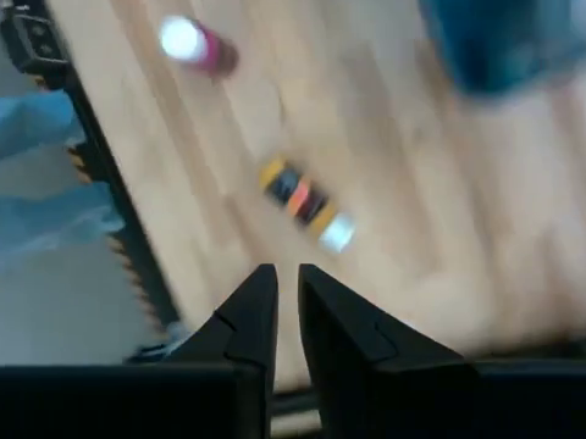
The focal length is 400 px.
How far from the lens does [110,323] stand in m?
1.370

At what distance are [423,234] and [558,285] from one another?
121 mm

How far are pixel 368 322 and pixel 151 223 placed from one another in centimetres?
37.7

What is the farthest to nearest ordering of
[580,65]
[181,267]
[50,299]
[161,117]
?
[50,299] > [181,267] > [161,117] > [580,65]

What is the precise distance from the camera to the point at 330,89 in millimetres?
355

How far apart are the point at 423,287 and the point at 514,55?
0.206 meters

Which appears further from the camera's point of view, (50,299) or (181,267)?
(50,299)

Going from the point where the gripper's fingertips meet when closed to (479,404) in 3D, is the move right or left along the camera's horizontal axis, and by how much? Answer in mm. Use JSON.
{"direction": "right", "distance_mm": 17}

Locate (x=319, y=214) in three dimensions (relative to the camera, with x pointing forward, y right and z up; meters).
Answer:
(0.353, 0.022, 0.005)

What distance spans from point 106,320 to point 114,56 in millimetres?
1224

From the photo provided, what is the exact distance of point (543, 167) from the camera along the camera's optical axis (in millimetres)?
345

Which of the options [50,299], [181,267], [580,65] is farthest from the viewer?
[50,299]

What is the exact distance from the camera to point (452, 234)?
36.7 cm

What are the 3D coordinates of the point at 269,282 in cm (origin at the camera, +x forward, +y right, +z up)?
(9.2, -0.6, -1.5)

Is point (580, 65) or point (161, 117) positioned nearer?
point (580, 65)

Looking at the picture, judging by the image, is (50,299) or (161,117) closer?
(161,117)

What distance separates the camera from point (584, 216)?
1.145 feet

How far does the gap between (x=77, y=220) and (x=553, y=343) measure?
981mm

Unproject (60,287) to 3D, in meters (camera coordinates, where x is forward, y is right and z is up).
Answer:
(1.368, -0.846, -0.247)

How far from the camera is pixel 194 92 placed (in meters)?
0.374

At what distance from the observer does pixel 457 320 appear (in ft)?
1.254

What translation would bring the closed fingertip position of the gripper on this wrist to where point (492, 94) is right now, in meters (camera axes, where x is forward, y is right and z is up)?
(0.191, 0.144, 0.109)

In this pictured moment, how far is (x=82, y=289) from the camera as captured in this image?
135.9 centimetres

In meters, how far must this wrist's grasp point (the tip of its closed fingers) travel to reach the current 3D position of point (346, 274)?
0.288

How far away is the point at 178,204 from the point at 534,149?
1.063 feet

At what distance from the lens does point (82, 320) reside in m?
1.382

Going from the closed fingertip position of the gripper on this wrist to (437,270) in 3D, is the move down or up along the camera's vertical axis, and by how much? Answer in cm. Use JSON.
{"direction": "down", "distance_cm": 2.9}
